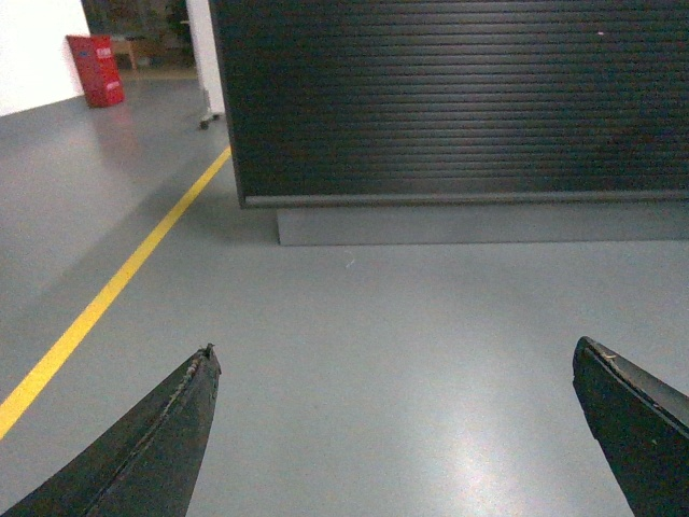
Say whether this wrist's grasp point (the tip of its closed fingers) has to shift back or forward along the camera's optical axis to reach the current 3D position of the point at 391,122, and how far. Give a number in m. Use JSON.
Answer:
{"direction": "forward", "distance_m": 1.028}

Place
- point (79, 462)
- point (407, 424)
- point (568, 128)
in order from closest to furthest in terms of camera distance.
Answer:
1. point (79, 462)
2. point (407, 424)
3. point (568, 128)

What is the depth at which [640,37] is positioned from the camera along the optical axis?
3.368 feet

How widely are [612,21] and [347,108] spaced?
0.651 metres

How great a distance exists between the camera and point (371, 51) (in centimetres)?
105.0

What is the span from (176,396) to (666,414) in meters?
0.086

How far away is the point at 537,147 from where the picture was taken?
3.761 feet

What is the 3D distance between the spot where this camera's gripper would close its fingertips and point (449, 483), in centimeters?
67.9

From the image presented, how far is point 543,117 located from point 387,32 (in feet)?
1.482

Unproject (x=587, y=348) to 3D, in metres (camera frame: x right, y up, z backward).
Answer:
(0.050, -0.017, -0.094)

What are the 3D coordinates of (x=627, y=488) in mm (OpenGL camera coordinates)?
(53, -43, -85)

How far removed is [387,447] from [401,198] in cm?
68.7

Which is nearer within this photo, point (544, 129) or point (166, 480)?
point (166, 480)

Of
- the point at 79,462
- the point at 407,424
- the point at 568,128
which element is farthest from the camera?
the point at 568,128

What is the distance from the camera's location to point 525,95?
1088 millimetres

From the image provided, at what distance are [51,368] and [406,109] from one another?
1.007 m

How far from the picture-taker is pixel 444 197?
1.195 meters

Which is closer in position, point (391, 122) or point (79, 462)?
point (79, 462)

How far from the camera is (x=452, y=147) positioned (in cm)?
114.4

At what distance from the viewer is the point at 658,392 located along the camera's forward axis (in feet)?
0.255

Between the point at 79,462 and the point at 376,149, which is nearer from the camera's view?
the point at 79,462

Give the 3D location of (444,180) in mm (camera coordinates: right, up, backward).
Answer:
(244, 242, -1183)

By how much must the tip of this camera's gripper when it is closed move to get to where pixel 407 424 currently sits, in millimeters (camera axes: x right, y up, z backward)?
(85, -254, -671)

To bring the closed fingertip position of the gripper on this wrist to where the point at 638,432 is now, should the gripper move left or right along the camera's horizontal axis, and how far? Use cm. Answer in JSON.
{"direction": "right", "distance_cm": 4.3}

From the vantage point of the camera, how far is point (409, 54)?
1.049 metres

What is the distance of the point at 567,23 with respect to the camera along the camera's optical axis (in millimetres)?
1010

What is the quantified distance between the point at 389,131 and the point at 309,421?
74.8cm
